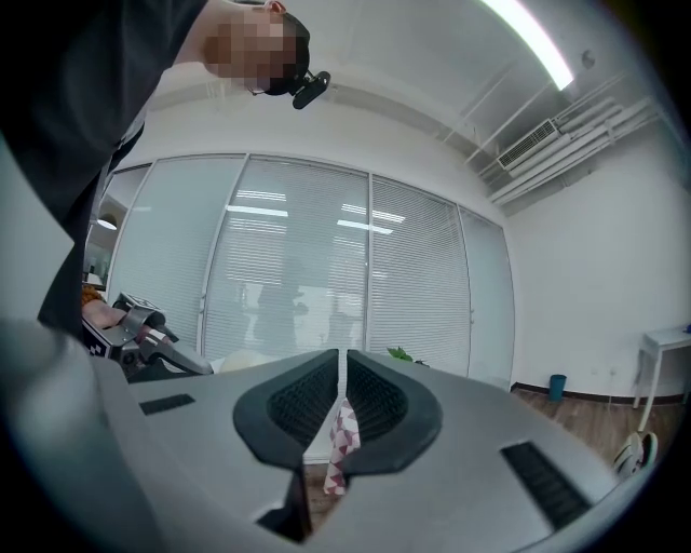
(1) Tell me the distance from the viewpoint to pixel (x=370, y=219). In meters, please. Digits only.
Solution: 1.27
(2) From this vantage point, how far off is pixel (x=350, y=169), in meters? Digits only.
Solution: 1.33
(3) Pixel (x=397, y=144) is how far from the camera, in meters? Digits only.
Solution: 1.57
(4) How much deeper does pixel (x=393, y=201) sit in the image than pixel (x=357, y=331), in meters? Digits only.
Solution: 0.30
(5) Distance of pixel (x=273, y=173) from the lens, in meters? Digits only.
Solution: 1.17
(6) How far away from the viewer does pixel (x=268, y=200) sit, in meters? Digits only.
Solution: 1.11
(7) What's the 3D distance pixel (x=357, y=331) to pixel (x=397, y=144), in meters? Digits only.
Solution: 2.04
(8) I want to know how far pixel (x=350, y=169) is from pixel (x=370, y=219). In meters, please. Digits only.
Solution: 0.54
